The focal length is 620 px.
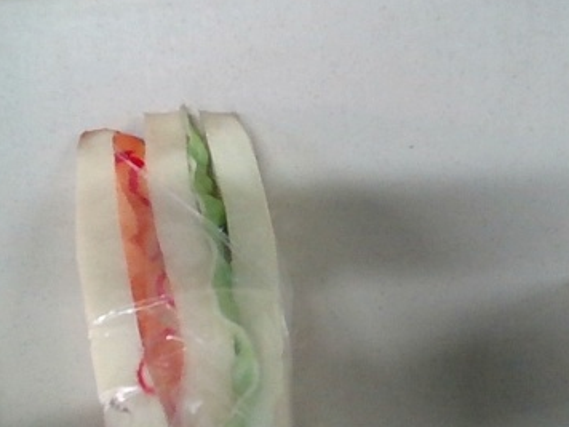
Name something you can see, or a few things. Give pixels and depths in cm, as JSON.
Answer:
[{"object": "sandwich", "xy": [189, 322], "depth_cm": 12.5}]

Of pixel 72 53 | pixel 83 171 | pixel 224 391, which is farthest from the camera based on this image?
pixel 72 53

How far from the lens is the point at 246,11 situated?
18.3 centimetres

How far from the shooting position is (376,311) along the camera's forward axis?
199 millimetres

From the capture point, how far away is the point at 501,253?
0.647 feet

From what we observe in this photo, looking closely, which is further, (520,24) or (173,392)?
(520,24)

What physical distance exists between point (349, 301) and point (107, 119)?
0.09 m

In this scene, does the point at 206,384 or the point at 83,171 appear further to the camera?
the point at 83,171

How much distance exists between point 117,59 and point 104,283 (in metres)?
0.08

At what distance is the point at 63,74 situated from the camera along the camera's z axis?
0.18 metres

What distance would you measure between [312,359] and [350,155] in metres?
0.07

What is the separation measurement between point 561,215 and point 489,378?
0.06 metres

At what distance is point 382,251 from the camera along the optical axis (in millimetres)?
196

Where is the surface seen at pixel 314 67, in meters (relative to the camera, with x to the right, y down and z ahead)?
(0.009, -0.043, 0.186)

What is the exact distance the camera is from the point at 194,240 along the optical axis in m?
0.14

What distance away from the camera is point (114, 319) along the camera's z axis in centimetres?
12.9

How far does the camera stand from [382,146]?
0.19 m

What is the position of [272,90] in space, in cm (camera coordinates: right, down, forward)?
(-0.4, -3.7, 18.7)
